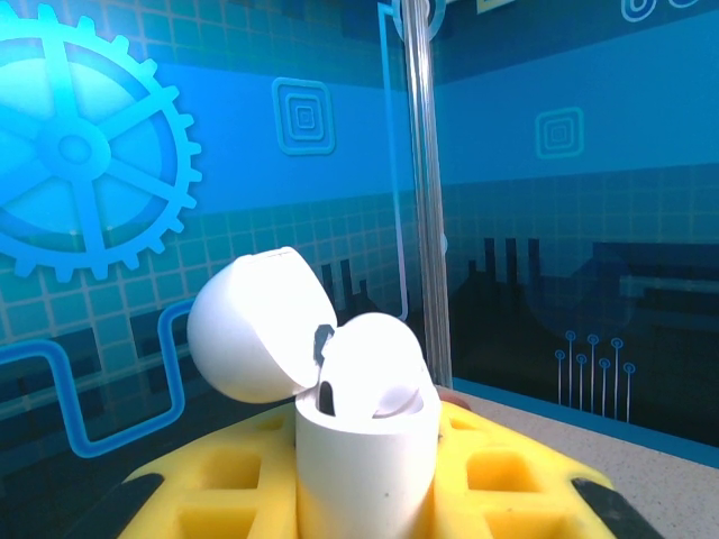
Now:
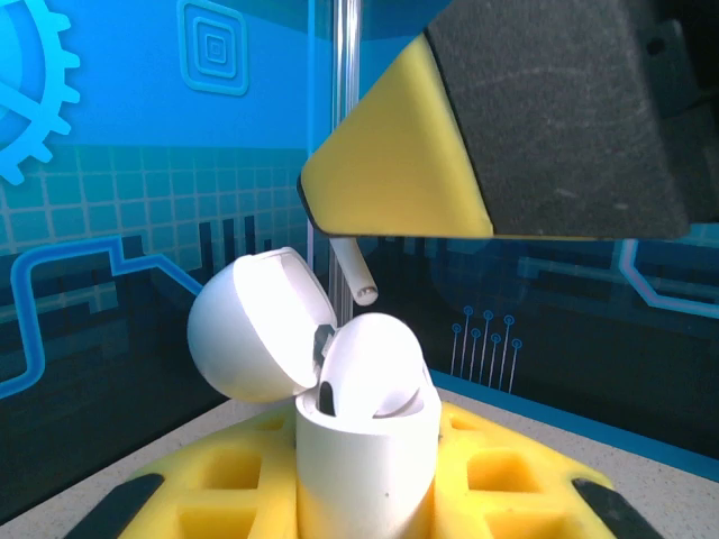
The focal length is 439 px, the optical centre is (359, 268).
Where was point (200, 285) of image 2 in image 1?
hidden
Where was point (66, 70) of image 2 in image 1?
[192, 156]
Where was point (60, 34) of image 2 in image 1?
[186, 129]
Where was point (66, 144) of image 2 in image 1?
[194, 215]
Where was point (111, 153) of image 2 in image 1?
[227, 218]
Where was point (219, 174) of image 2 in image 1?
[316, 225]
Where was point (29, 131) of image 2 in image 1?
[167, 210]
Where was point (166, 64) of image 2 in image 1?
[266, 137]
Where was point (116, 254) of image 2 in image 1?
hidden
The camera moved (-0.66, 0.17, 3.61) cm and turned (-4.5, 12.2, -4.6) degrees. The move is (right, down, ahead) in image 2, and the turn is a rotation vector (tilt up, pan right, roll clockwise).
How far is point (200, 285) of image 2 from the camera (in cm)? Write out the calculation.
In image 1: hidden, so can't triangulate
Depth by eye ≈ 64.9 cm
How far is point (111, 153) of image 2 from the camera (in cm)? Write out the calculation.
In image 1: (227, 218)
Lens distortion: small
With the camera's turn undone = (227, 218) rotated by (4.5, -12.2, 4.6) degrees = (120, 161)
Shift in x = 120 - 111 = 9 px, too small to triangulate
Depth by eye ≈ 51.3 cm
